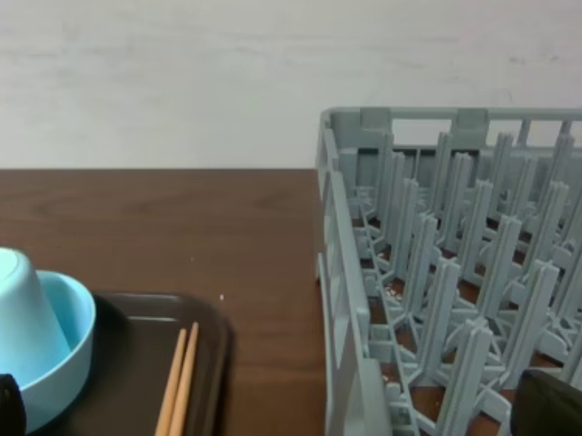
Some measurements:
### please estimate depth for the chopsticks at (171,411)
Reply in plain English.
Depth: 286 mm.

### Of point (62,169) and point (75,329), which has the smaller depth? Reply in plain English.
Looks like point (75,329).

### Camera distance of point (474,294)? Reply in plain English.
Roughly 408 mm from the viewpoint.

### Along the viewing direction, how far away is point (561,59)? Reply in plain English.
Somewhere near 576 mm.

